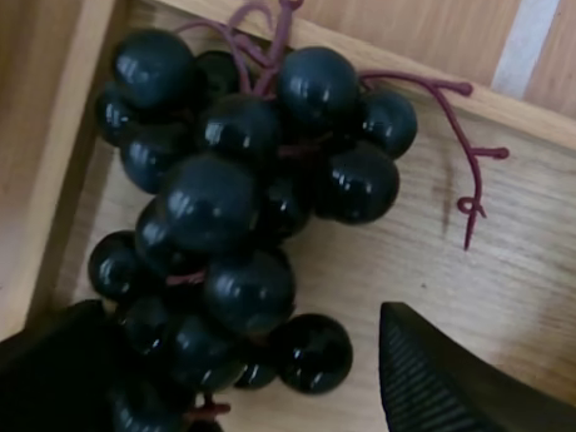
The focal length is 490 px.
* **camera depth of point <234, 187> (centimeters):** 9.7
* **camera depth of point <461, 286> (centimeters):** 16.3
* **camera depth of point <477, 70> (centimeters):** 15.8
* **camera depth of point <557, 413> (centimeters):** 6.4
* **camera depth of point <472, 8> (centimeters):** 15.4
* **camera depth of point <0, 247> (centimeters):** 17.6
